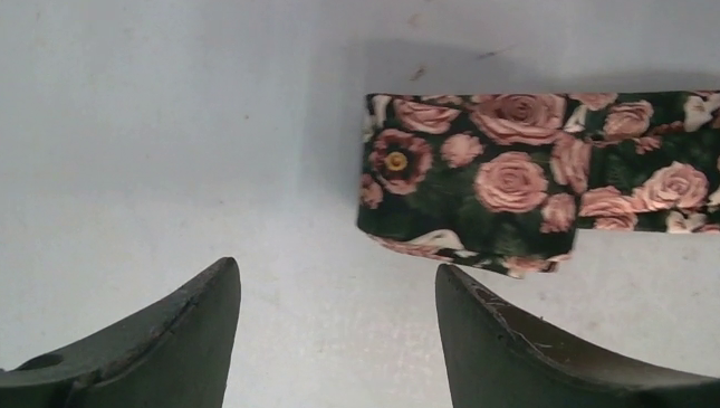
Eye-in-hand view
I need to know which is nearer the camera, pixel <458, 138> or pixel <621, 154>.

Pixel <458, 138>.

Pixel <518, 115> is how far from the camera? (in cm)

20.8 cm.

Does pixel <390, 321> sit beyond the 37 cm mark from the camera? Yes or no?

No.

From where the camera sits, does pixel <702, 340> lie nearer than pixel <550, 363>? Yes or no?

No.

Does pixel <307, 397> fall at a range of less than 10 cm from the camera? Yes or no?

No.

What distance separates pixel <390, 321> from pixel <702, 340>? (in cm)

15.9 cm.

